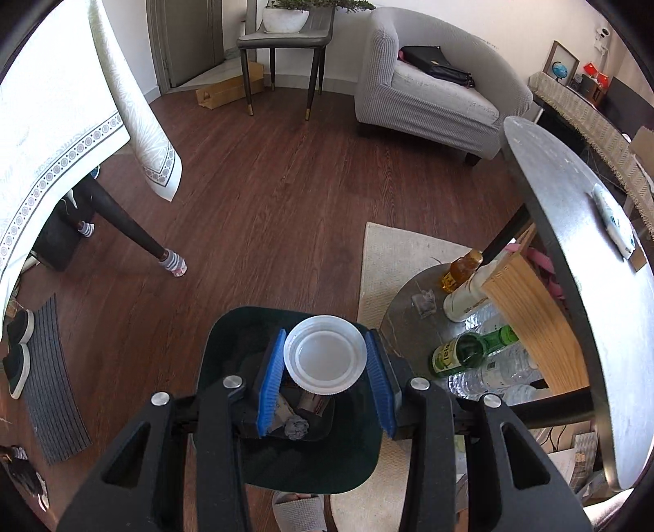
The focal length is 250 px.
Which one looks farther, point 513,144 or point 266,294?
point 266,294

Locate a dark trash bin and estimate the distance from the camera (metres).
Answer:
[286,450], 0.427 metres

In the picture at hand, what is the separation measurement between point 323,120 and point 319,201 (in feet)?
1.910

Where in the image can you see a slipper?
(299, 512)

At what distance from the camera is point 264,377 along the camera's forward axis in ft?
0.254

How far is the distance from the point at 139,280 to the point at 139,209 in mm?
316

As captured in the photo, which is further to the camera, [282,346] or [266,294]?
[266,294]

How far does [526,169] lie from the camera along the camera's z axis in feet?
0.395

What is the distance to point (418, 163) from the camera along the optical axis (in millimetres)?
964

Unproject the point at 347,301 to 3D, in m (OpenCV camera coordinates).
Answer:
(0.056, 0.076, 0.626)

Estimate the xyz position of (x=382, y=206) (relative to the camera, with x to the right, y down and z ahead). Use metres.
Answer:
(0.191, -0.215, 0.802)

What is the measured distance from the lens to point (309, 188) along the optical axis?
0.813 m

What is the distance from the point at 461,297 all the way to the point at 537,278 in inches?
9.22

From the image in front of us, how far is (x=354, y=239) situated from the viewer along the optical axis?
72.4cm

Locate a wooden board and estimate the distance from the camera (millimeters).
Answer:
[531, 319], 212 millimeters

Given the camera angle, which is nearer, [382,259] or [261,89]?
[382,259]

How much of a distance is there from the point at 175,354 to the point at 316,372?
55.5 cm

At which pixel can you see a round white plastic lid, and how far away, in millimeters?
(326, 355), 123 millimeters

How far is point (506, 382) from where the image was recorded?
0.888 ft

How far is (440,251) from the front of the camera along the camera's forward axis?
73.2cm

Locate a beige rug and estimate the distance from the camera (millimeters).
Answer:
(393,253), 708 millimeters

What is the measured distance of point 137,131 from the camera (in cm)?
24.5
